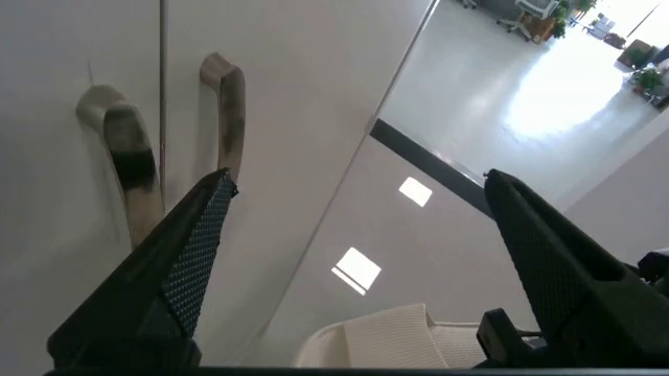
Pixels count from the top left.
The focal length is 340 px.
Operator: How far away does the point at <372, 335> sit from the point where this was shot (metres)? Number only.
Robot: 0.275
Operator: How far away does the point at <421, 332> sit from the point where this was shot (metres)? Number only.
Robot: 0.274
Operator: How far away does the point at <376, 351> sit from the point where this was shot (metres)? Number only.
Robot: 0.260
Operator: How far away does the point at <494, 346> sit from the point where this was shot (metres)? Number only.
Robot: 0.262
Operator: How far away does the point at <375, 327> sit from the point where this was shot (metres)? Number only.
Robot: 0.282
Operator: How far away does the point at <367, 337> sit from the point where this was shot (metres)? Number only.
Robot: 0.275
